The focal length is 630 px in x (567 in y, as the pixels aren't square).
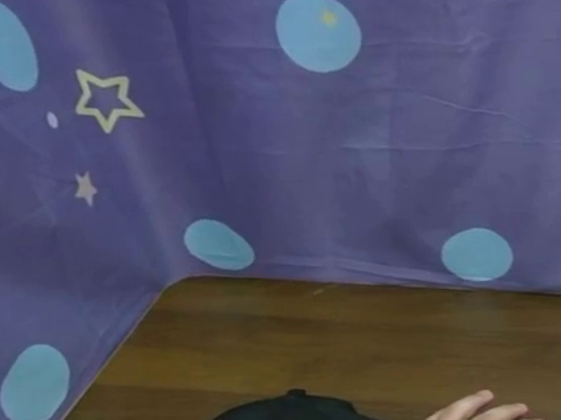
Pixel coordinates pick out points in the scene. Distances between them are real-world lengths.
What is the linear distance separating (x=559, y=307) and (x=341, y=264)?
278mm

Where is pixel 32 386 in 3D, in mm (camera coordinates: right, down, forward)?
(-216, 180, 638)

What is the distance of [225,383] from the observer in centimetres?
67.9

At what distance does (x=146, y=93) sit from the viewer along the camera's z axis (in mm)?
726

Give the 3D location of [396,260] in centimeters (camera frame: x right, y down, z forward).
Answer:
(13.6, 6.5, 76.6)

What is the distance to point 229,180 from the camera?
2.514 feet

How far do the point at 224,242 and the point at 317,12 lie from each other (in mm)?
341

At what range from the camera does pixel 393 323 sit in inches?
28.61

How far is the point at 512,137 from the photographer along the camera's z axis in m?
0.627

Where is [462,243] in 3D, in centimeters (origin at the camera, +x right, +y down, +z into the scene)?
(20.6, 3.9, 71.8)

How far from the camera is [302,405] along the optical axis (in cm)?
48.4

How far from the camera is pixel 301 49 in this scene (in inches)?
24.07

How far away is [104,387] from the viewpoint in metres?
0.707

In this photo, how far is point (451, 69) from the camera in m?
0.593
